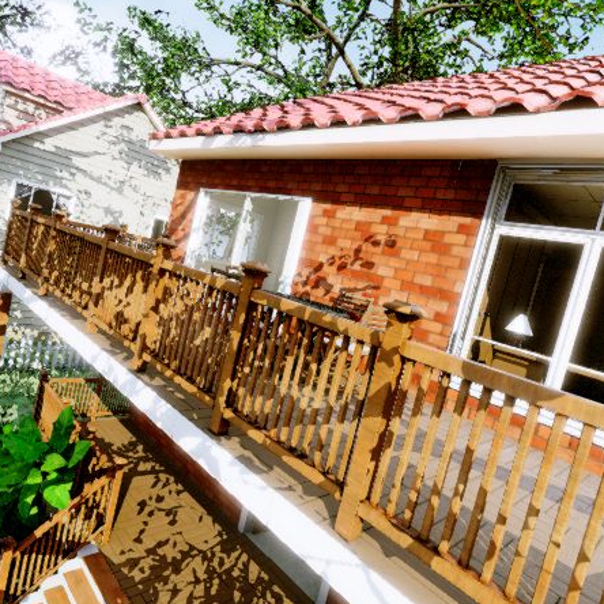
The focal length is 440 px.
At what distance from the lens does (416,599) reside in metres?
1.78

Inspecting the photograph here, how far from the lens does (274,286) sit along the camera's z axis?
35.9 ft

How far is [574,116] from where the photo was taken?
3.68 m

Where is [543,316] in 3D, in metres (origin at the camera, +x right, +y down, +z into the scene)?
(4.08, 0.22, 7.72)

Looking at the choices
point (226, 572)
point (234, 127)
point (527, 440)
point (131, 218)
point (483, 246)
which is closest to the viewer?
point (527, 440)

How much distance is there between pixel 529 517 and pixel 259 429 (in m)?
1.38

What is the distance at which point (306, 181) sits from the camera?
6.49 m

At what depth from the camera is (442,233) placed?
197 inches

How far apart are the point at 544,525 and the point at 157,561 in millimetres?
4862

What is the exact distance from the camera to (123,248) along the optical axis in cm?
389

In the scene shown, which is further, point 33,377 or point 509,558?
point 33,377

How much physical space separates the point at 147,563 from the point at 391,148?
596 cm

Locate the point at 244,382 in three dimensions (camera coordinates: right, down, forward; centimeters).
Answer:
(-36, 49, 265)

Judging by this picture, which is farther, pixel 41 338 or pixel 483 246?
pixel 41 338

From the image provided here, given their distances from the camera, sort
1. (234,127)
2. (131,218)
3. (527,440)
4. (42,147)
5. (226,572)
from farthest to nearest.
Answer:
(131,218) > (42,147) > (234,127) > (226,572) > (527,440)

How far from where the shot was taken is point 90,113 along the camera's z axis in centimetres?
1436

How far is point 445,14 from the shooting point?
16565 millimetres

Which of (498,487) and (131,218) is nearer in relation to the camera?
(498,487)

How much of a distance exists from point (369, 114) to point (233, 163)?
3320mm

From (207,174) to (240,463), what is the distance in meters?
6.88

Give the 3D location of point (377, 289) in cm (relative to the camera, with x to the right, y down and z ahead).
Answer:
(92, -18, 550)

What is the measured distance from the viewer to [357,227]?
5797 millimetres

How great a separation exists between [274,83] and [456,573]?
4213cm
